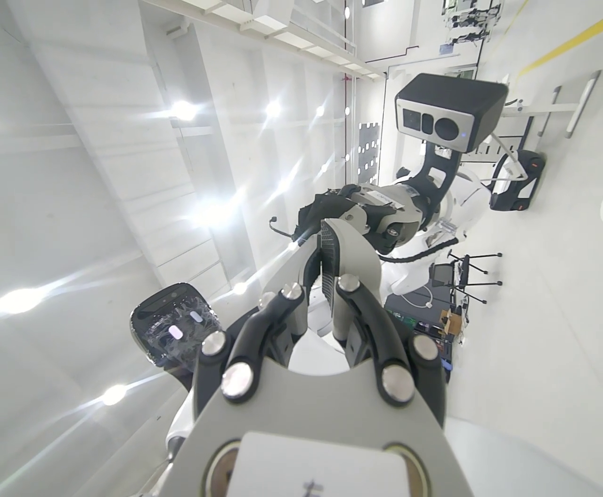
(1) I need the actual distance from the spot at pixel [453, 110] to the spot at pixel [74, 68], not the on-screen one.
A) 5.07 meters B) 2.62 meters
Solution: A) 5.07 meters
(2) I need the actual distance from the spot at pixel [115, 444] to the spot at pixel [257, 280], not the on-screen one.
A) 2.05 meters B) 3.88 meters C) 1.09 meters D) 0.57 meters
Solution: B) 3.88 meters
(3) I need the actual distance from the spot at pixel [323, 165] to the spot at pixel [276, 116], not the on-screen one.
A) 4.52 meters B) 0.63 meters C) 2.34 meters D) 1.22 meters
Solution: C) 2.34 meters
